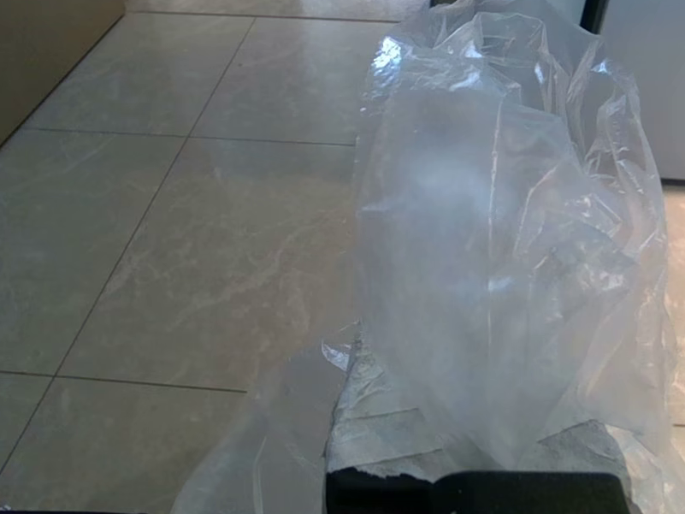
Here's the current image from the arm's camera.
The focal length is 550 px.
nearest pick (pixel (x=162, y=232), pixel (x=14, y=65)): pixel (x=162, y=232)
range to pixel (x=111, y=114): 1.35m
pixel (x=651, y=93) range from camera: 0.94m
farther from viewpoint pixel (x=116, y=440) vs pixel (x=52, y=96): pixel (x=52, y=96)
